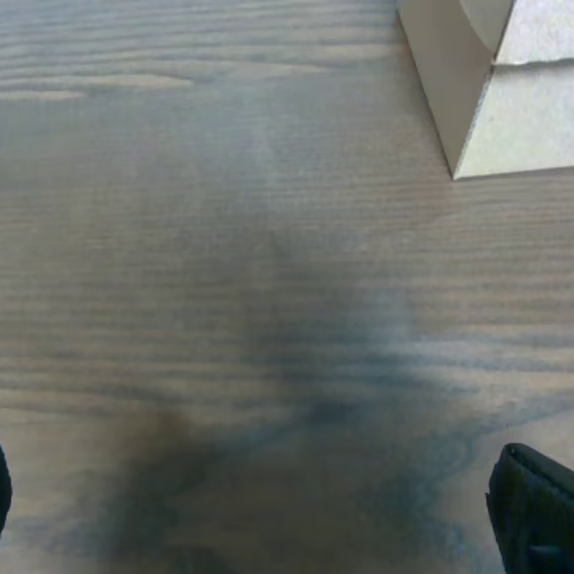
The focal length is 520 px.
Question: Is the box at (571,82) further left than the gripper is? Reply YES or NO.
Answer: NO

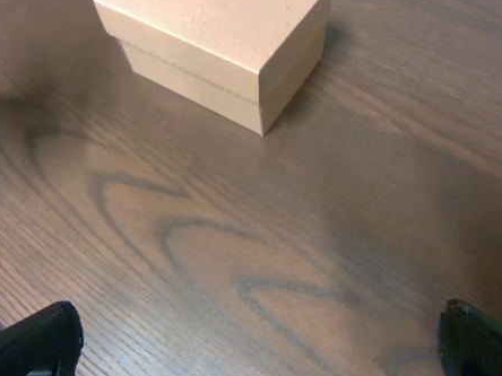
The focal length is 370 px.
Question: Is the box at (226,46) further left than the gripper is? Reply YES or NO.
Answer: YES

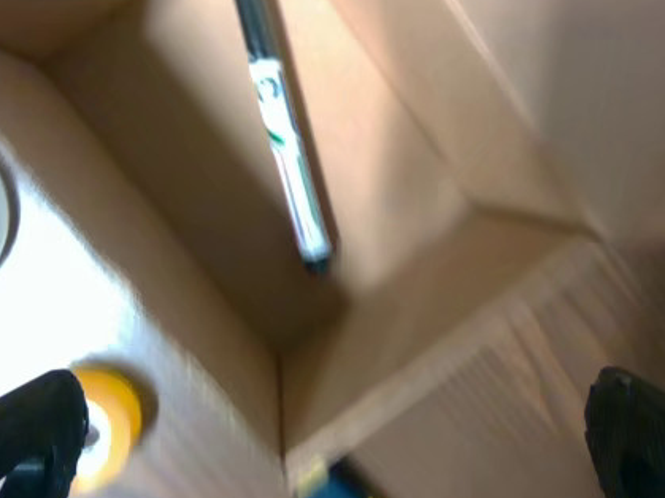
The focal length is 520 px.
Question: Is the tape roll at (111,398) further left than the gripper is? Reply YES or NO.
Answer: YES

